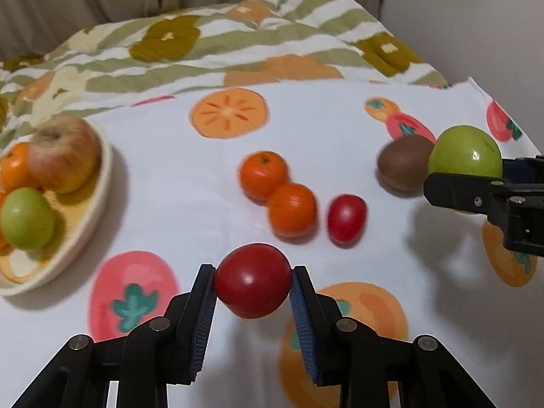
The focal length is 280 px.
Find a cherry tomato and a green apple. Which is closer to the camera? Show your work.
Cherry tomato: pixel (254, 279), depth ≈ 10.3 cm
Green apple: pixel (26, 212), depth ≈ 16.4 cm
Depths: 10.3 < 16.4
Closer: cherry tomato
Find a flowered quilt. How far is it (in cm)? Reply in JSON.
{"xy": [308, 31], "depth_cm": 66.7}
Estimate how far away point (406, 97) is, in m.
0.288
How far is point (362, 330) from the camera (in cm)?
7.3
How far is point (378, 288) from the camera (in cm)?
17.2
